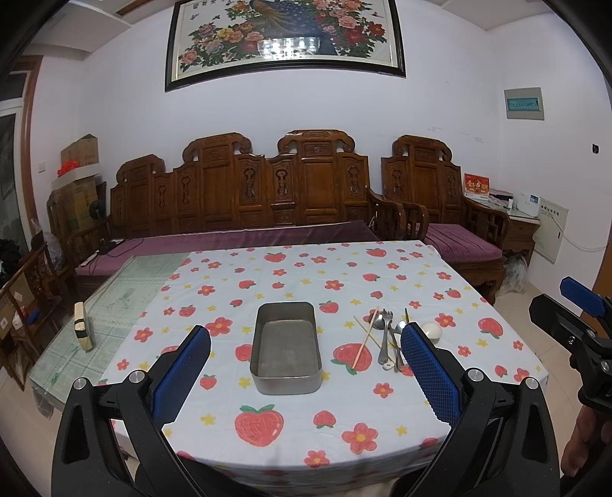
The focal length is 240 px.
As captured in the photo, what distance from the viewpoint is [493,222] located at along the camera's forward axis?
1173mm

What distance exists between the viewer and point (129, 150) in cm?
137.8

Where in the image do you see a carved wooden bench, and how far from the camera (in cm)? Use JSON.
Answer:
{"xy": [245, 191], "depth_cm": 151.1}

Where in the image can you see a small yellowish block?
(82, 331)

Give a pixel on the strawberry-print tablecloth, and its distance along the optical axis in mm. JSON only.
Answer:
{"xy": [306, 275], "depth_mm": 738}

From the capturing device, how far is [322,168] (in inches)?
58.75

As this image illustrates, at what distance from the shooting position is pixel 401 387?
0.356 meters

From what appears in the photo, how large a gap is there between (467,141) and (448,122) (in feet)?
0.780

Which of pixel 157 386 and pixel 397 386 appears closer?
pixel 157 386

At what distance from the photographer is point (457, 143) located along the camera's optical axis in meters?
1.421

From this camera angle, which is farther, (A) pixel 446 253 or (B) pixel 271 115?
(B) pixel 271 115

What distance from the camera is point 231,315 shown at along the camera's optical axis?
0.566 m

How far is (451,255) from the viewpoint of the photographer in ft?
3.446

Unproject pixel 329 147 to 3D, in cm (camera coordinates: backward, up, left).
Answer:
(-145.8, 76.2, -15.9)

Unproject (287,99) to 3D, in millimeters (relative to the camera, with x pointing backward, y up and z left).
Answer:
(-1337, 1102, 121)

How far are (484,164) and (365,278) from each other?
5.759ft

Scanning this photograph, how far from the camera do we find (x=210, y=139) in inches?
55.20

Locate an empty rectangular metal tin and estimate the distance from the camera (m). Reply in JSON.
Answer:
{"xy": [287, 346], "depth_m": 0.470}

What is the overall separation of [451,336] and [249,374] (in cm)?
45.1

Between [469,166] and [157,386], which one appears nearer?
[157,386]

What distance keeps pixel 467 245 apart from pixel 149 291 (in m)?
1.534
